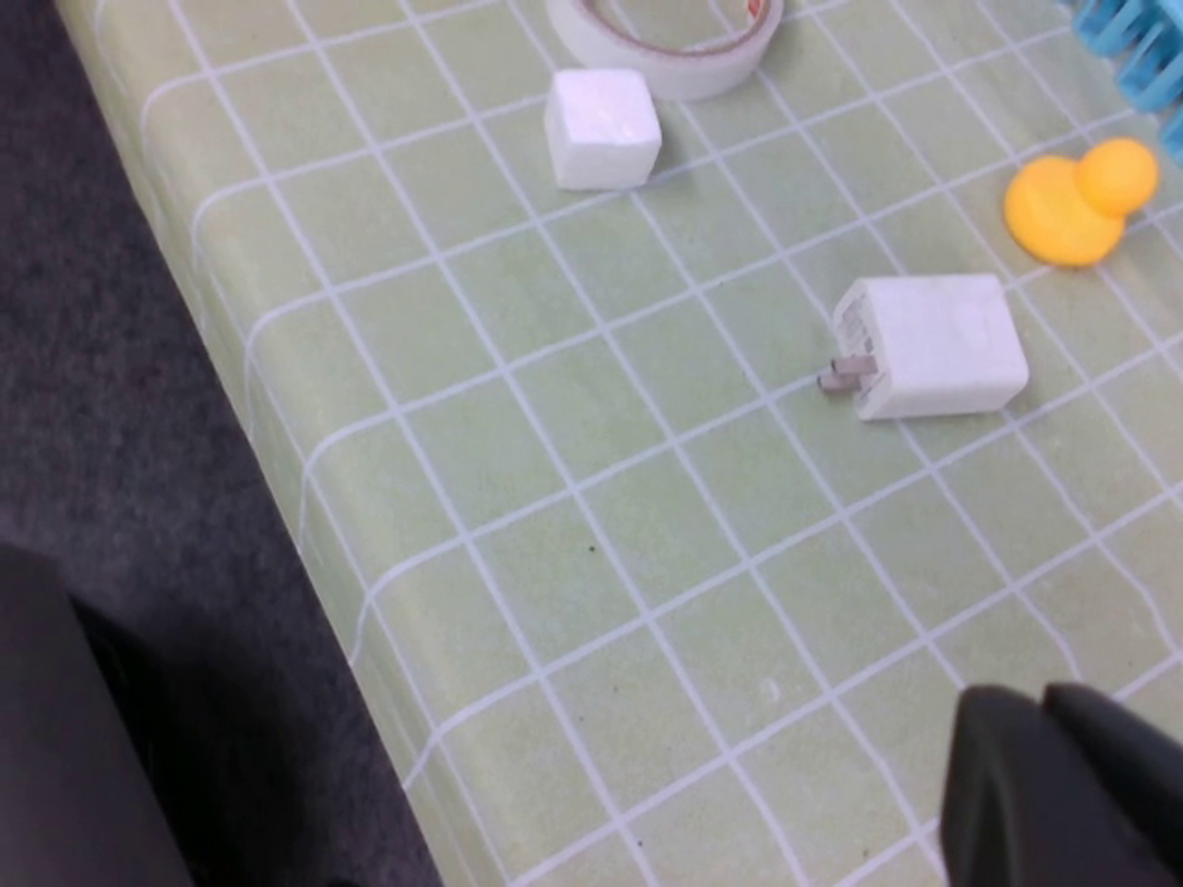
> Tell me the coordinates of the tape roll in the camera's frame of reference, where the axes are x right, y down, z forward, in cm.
(4.0, -14.3, 41.8)
